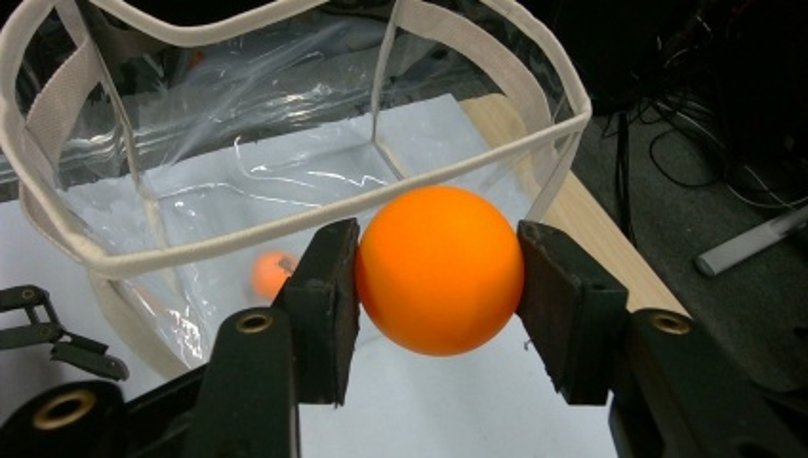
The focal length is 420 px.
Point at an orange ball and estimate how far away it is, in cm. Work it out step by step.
Position in the image: (277, 262)
Edges: (256, 292), (284, 252)
Size in the image = sqrt((284 - 256)^2 + (292 - 252)^2) = 49 px
Actual size ≈ 3.9 cm
Distance from the camera = focal length * actual size / size in the image = 420 * 3.9 / 49 = 33.4 cm
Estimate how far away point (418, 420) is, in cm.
32.2
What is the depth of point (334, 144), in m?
0.447
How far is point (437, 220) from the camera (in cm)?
8.4
